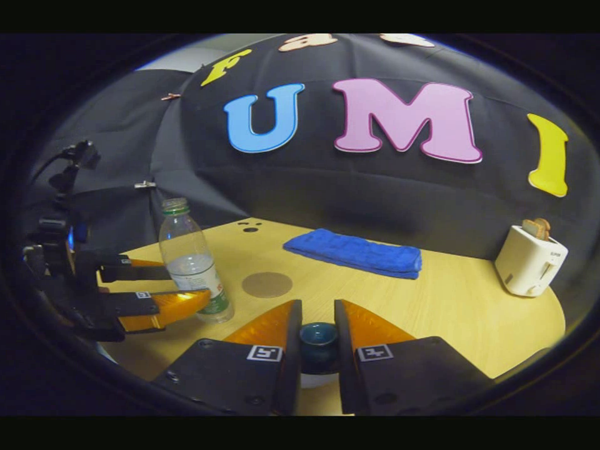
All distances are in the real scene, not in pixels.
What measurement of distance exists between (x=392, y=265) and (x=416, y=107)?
0.462 meters

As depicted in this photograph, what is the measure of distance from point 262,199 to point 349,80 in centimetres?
55.9

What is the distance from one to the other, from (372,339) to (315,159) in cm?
56.6

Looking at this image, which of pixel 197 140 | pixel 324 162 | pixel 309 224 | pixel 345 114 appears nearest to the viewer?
pixel 345 114

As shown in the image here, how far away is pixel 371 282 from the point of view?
39.7 centimetres

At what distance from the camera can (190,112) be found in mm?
746

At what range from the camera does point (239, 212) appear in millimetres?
846

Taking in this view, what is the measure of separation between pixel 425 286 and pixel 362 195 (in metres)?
0.328

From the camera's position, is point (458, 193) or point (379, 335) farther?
point (458, 193)

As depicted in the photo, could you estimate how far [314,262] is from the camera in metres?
0.497

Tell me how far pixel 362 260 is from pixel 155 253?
2.040 feet

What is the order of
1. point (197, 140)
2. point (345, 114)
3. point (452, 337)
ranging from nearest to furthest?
point (452, 337)
point (345, 114)
point (197, 140)

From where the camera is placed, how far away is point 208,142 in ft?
2.472

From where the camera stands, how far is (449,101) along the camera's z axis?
11.94 inches

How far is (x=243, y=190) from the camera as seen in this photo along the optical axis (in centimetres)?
77.7

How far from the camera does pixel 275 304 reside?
33.7 centimetres

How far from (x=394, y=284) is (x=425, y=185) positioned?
29.8 centimetres

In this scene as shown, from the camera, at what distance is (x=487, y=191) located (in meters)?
0.343

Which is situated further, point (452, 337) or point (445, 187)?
point (445, 187)

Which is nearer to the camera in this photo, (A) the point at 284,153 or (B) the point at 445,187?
(B) the point at 445,187

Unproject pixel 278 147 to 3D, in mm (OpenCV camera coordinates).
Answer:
(-73, -285, 601)

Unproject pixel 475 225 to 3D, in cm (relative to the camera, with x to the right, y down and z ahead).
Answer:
(48.5, -0.3, 39.6)

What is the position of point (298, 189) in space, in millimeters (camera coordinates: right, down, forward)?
(-6, -132, 647)
